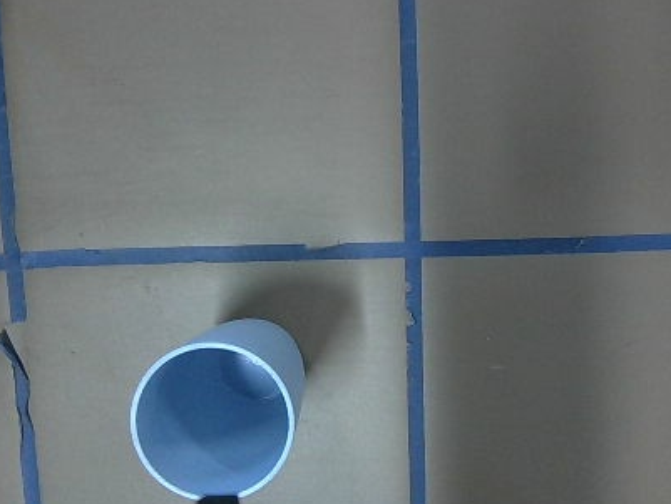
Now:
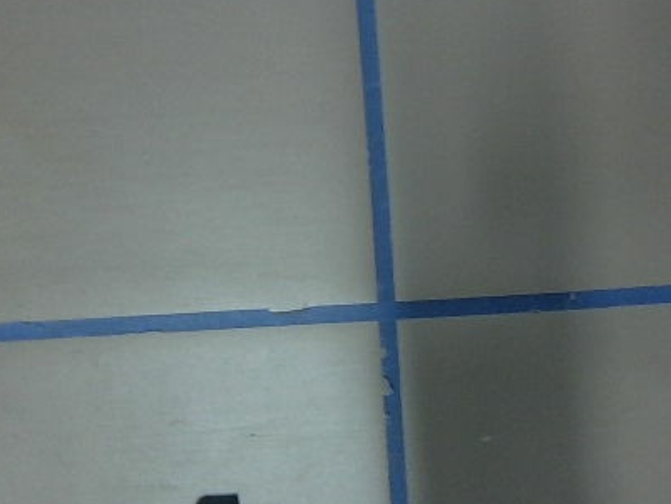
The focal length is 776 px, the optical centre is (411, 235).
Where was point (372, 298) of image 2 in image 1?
[399, 237]
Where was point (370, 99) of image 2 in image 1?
[404, 55]
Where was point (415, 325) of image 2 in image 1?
[438, 263]
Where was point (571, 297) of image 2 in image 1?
[581, 241]
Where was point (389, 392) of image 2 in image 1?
[411, 323]
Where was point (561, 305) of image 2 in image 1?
[571, 249]
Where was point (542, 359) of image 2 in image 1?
[553, 298]
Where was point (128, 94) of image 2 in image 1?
[184, 43]
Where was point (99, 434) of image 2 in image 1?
[149, 352]
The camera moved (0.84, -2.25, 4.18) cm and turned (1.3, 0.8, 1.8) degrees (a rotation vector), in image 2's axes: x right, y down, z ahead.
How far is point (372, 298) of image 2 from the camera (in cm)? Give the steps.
In image 1: (399, 237)
Lens distortion: small
Without the rotation = (399, 237) rotated by (-1.3, -0.8, -1.8) degrees = (389, 255)
Parallax in y = 255 - 298 = -43 px
Pixels from centre = 255 - 235 = 20 px
Depth = (focal length * move down - pixels from centre * move ahead) / parallax = (776 * (-2.25) - 20 * 4.18) / (-43) = (-1746 - 83.6) / (-43) = -1829.6 / (-43) = 42.5 cm
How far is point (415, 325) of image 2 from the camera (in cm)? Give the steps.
In image 1: (438, 263)
Lens distortion: small
Without the rotation = (438, 263) rotated by (-1.3, -0.8, -1.8) degrees = (428, 280)
Parallax in y = 280 - 325 = -45 px
Pixels from centre = 280 - 235 = 45 px
Depth = (focal length * move down - pixels from centre * move ahead) / parallax = (776 * (-2.25) - 45 * 4.18) / (-45) = (-1746 - 188.1) / (-45) = -1934.1 / (-45) = 43.0 cm
